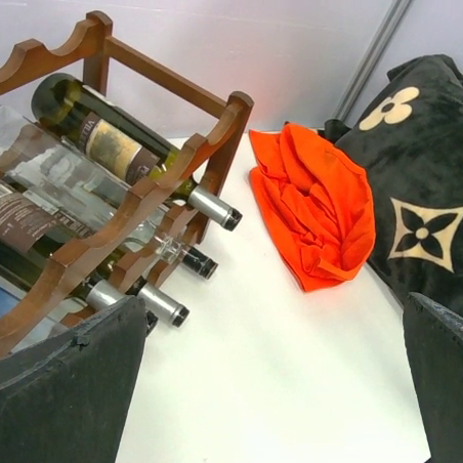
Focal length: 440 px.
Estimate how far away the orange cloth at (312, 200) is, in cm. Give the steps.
Actual span: about 19.7 cm
Edge pixels: (263, 218), (367, 180)
Apparent span = sqrt((367 - 263)^2 + (218 - 180)^2) = 111 px
Depth = focal length * actual span / apparent span = 440 * 19.7 / 111 = 78.1 cm
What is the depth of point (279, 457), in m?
0.546
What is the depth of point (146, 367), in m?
0.557
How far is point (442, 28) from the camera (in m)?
0.884
